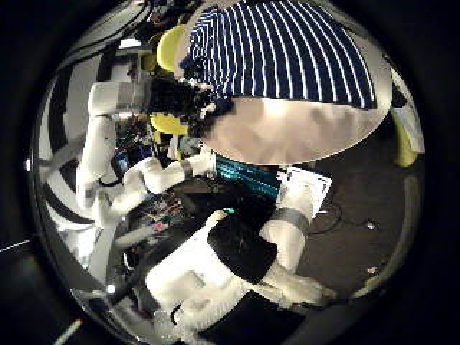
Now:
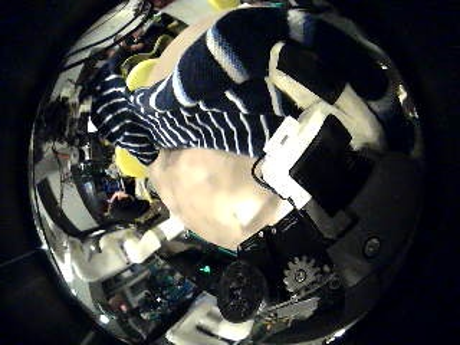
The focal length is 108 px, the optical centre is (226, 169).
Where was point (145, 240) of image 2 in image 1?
[169, 170]
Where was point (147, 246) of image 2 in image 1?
[169, 176]
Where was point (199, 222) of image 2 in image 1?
[229, 137]
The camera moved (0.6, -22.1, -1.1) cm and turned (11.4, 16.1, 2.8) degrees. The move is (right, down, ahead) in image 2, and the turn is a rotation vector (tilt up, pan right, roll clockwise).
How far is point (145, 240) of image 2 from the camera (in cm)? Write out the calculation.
Match in image 1: (169, 170)
Lens distortion: too large to triangulate
Estimated depth ≈ 34.9 cm
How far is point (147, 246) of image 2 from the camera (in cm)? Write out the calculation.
Match in image 1: (169, 176)
Lens distortion: too large to triangulate
Estimated depth ≈ 33.7 cm
